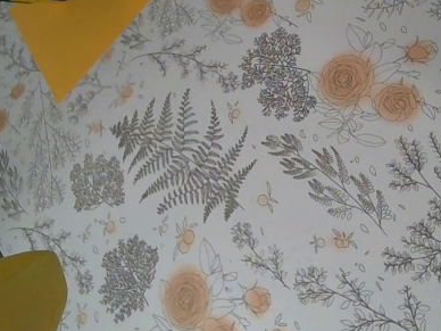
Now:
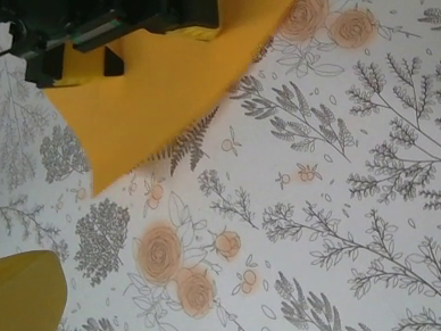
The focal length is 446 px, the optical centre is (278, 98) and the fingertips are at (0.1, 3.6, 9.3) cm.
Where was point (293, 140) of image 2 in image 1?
[330, 205]
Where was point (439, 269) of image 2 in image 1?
out of view
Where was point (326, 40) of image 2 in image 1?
[370, 110]
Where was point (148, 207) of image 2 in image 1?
[178, 251]
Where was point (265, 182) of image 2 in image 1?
[299, 243]
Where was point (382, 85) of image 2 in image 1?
[423, 163]
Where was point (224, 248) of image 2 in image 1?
[254, 303]
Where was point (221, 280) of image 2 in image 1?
out of view
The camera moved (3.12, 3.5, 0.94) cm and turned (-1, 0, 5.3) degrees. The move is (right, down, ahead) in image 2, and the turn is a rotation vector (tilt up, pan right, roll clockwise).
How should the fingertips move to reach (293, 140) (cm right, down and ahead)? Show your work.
In image 1: (330, 205)
Lens distortion: small
With the camera's turn undone = (330, 205) rotated by (1, 0, -5.3) degrees = (339, 192)
Shift in y = 192 - 140 = 52 px
Pixels from centre = 192 - 98 = 94 px
Depth = (focal length × move down - pixels from centre × move ahead) / shift = (446 × 3.5 - 94 × 0.94) / 52 = (1561 - 88.36) / 52 = 1472.64 / 52 = 28.3 cm
Right of the camera = (x - centre x) × depth / focal length = (293 - 278) × 28.3 / 446 = 1.0 cm
Down from the camera = (y - centre y) × depth / focal length = (140 - 98) × 28.3 / 446 = 2.7 cm
From the fingertips = (right, down, depth) - fingertips = (1.0, 2.7, 28.3) - (0.1, 3.6, 9.3) = (0.9, -0.9, 19.0) cm
Between the fingers? no
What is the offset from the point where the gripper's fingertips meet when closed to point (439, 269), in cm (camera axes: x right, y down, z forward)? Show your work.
In image 1: out of view, so can't triangulate
Estimated depth ≈ 22.7 cm
Right of the camera = (x - centre x) × depth / focal length = (439 - 278) × 22.7 / 446 = 8.2 cm
Down from the camera = (y - centre y) × depth / focal length = (269 - 98) × 22.7 / 446 = 8.7 cm
From the fingertips = (right, down, depth) - fingertips = (8.2, 8.7, 22.7) - (0.1, 3.6, 9.3) = (8.1, 5.1, 13.4) cm
Between the fingers? no
